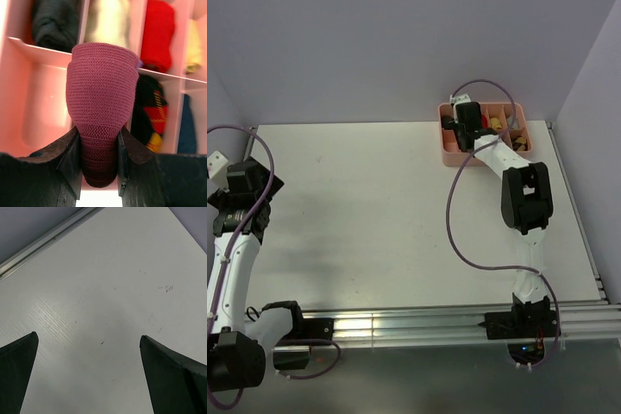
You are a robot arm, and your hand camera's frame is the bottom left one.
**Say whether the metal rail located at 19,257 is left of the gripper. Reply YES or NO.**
YES

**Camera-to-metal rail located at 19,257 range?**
~0.371 m

